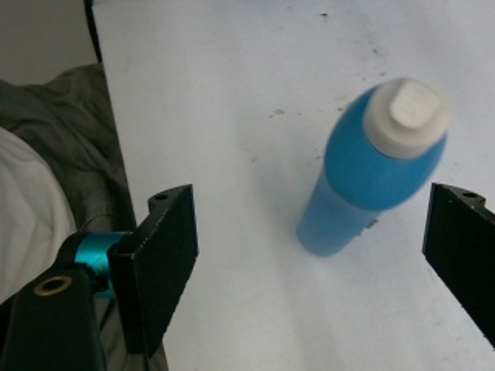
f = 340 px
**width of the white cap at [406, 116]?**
Around 3 centimetres.

